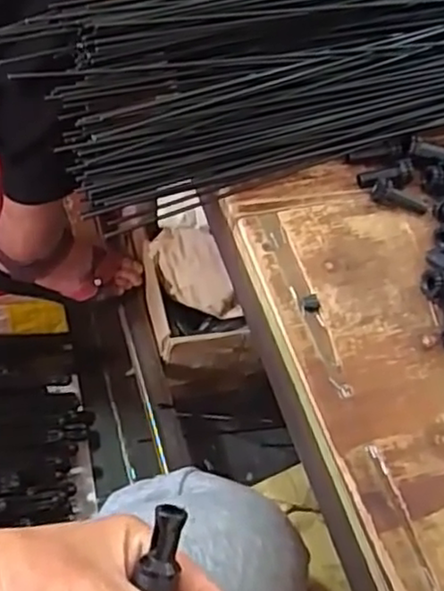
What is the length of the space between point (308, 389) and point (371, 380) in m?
0.038

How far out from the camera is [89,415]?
1.069 metres

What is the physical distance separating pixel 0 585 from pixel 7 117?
609mm

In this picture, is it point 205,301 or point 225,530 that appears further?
point 205,301

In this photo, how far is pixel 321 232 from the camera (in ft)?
1.464

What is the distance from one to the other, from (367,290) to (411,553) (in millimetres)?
153

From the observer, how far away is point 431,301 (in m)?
0.429

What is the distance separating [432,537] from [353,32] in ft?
1.209

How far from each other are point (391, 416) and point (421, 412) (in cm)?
1.8

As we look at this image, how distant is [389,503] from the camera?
14.09 inches

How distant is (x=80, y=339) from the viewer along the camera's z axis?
115.5 centimetres

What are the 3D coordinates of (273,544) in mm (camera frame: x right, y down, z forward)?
(30, 147, 416)

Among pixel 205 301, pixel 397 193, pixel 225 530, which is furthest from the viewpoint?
pixel 205 301

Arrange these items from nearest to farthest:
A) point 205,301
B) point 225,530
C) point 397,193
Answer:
point 225,530 < point 397,193 < point 205,301

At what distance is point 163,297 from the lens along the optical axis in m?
1.023

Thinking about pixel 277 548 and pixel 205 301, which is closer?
pixel 277 548

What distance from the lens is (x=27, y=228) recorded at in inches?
35.48

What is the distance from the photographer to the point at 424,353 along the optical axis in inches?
16.14

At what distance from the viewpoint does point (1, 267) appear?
0.965 m

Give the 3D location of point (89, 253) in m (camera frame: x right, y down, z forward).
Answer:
(-0.199, -0.065, 0.995)

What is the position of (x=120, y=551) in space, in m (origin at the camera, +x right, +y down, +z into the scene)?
(-0.043, 0.107, 0.293)

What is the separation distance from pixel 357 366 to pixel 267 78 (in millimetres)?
240
